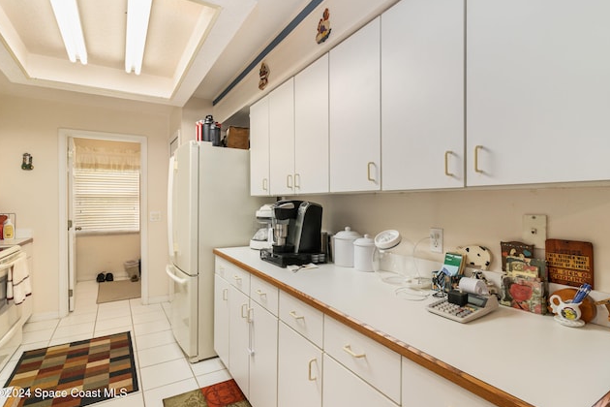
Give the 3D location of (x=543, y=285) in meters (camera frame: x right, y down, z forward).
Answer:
(0.84, 0.29, 1.08)

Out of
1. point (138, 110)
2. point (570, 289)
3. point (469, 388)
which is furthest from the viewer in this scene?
point (138, 110)

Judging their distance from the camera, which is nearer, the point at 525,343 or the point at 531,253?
the point at 525,343

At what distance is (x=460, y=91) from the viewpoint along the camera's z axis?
3.39 feet

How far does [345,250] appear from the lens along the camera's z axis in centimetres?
183

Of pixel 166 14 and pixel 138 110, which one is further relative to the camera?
pixel 138 110

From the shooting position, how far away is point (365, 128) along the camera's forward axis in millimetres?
1433

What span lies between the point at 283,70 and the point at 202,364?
7.58ft

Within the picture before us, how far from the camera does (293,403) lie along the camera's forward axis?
1.34m

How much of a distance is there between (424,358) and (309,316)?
0.57 metres

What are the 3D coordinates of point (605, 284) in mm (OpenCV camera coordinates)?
(958, 258, 978)

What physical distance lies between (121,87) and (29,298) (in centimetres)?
233

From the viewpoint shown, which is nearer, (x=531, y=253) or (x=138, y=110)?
(x=531, y=253)

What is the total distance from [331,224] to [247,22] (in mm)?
1546

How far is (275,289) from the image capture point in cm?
155

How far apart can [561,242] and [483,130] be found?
0.49m

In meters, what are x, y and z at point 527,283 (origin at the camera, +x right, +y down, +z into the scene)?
(0.80, 0.29, 1.11)

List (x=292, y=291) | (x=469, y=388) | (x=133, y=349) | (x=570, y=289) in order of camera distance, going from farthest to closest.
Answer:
(x=133, y=349)
(x=292, y=291)
(x=570, y=289)
(x=469, y=388)

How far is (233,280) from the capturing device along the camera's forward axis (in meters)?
2.08

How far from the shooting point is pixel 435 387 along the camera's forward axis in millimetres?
757

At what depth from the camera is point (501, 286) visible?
120 cm

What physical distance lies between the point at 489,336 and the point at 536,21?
35.0 inches

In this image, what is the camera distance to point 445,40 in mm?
1073
